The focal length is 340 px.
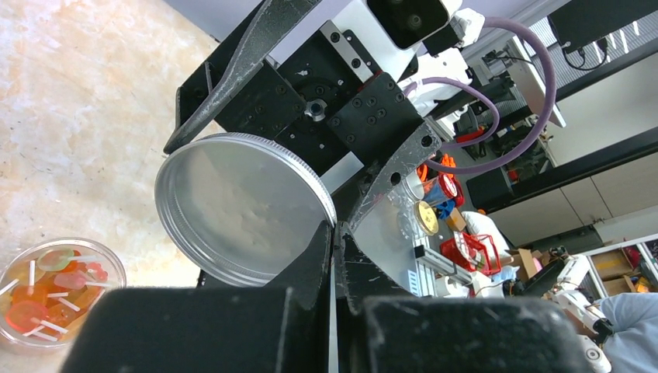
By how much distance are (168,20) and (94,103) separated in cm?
22.7

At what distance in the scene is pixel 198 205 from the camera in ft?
0.518

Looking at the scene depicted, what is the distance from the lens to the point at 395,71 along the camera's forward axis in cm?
22.6

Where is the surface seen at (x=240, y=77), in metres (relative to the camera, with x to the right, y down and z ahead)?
(-0.045, -0.053, 0.162)

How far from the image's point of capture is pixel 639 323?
40.89 inches

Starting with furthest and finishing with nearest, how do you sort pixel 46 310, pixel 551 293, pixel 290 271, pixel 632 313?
1. pixel 632 313
2. pixel 551 293
3. pixel 46 310
4. pixel 290 271

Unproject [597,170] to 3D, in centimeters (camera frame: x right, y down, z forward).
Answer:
(270.7, -16.5, 341.8)

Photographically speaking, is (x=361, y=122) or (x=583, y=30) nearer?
(x=361, y=122)

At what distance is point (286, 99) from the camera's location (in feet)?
0.691

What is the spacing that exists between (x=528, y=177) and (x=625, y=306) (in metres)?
3.276

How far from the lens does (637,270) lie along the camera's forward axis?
3131 millimetres

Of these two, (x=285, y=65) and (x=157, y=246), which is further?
(x=157, y=246)

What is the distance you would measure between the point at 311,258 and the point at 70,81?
1.433 ft

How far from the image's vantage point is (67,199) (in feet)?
1.099

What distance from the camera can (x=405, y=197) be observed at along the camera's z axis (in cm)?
86.9

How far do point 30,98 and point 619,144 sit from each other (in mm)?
4377

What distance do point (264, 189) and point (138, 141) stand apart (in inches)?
13.84

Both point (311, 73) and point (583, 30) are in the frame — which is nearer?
point (311, 73)

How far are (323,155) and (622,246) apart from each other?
13.949ft

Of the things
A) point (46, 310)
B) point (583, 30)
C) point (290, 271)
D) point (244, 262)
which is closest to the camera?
point (290, 271)

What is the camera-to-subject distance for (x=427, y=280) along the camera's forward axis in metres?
0.815

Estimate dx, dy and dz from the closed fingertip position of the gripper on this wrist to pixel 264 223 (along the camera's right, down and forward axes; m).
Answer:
(-0.033, -0.002, 0.009)

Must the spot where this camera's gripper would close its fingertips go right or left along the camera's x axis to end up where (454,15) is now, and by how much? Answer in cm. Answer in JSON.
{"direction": "right", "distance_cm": 7.4}

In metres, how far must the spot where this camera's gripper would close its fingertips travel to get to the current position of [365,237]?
0.559

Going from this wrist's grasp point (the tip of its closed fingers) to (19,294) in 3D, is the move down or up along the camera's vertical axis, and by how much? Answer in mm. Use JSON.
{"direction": "down", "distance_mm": 64}

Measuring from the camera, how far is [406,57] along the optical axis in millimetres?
226

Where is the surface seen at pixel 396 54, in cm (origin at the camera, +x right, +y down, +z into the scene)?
(4.1, -8.7, 22.1)
